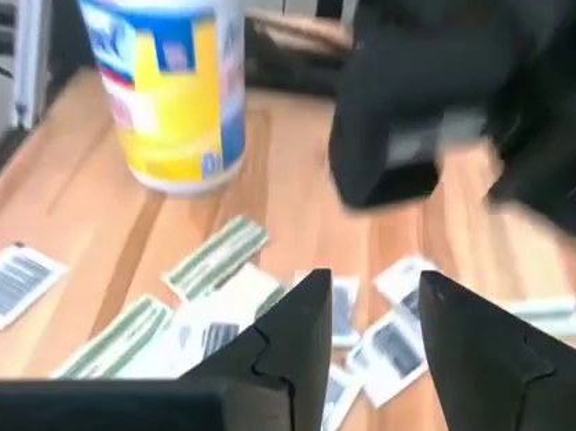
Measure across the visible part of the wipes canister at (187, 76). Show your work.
Real span: about 9.0 cm
Edges: (103, 78), (243, 75)
Span in pixels = sqrt((243 - 103)^2 + (78 - 75)^2) = 140 px
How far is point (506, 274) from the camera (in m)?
0.36
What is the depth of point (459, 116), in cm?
13.6
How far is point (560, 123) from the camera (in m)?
0.12
